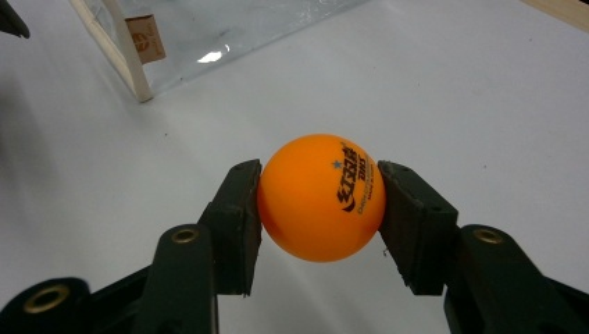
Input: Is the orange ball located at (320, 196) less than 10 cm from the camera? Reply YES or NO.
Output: YES.
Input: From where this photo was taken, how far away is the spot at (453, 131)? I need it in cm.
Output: About 21.1 cm.
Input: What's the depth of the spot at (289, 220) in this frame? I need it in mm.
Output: I'd estimate 70 mm.
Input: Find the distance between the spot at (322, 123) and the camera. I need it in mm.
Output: The spot at (322, 123) sits about 213 mm away.
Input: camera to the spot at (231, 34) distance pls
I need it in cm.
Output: 26.4 cm, roughly.
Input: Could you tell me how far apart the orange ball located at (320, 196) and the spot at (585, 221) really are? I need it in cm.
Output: I'd say 20.1 cm.
